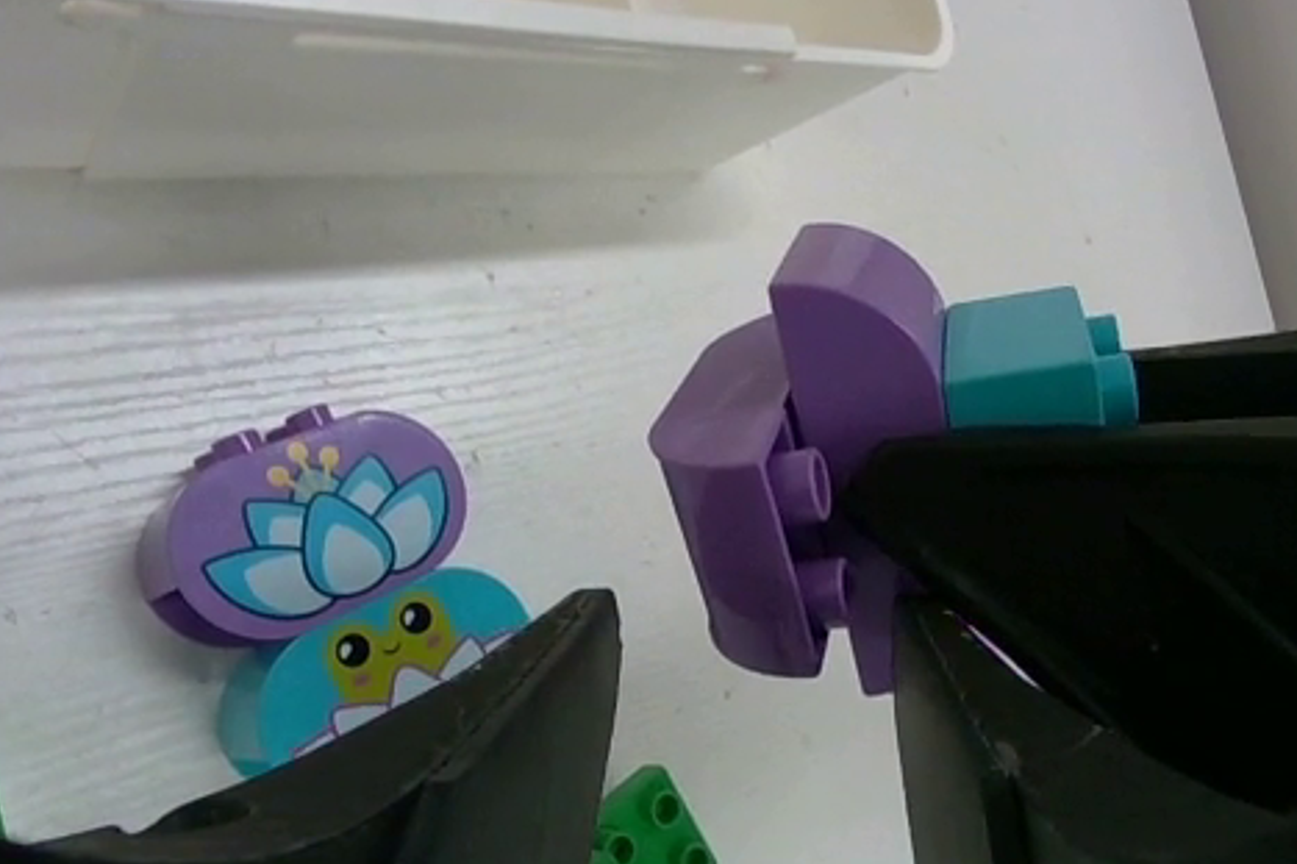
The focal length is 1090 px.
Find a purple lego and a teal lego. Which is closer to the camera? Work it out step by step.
Purple lego: pixel (301, 520), depth ~ 22.4 cm
Teal lego: pixel (1023, 356), depth ~ 14.0 cm
Depths: 14.0 < 22.4
Answer: teal lego
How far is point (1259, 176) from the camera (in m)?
0.657
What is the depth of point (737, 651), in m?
0.150
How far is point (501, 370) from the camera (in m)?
0.294
